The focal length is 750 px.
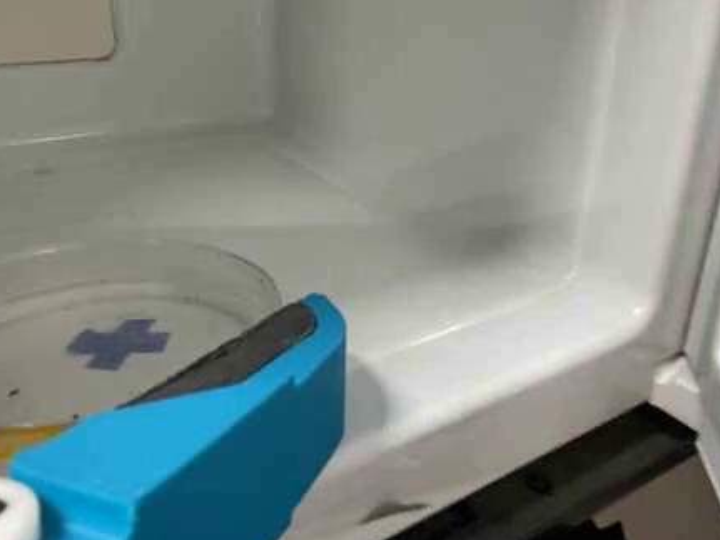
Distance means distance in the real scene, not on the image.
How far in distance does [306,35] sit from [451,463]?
0.247 metres

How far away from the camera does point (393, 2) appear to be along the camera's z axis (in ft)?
1.052

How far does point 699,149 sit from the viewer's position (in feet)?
0.716

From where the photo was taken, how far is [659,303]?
24.5 centimetres

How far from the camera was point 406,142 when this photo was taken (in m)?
0.334

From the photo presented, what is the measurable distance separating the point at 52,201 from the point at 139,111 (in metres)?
0.087

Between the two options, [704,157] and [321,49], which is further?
[321,49]

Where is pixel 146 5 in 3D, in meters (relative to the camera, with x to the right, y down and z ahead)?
(-0.108, -0.134, 0.385)

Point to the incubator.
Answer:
(425, 87)

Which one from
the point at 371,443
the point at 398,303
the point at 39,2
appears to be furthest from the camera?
the point at 39,2

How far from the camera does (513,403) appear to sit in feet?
0.742

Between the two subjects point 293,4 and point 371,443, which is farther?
point 293,4

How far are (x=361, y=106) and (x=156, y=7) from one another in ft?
0.397

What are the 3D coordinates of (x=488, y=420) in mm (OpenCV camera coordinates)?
(38, 44, 222)

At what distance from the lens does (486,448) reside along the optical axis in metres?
0.227

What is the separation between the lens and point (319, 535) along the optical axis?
20.2 centimetres

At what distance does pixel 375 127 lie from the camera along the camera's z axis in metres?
0.352

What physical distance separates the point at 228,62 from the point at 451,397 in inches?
10.32
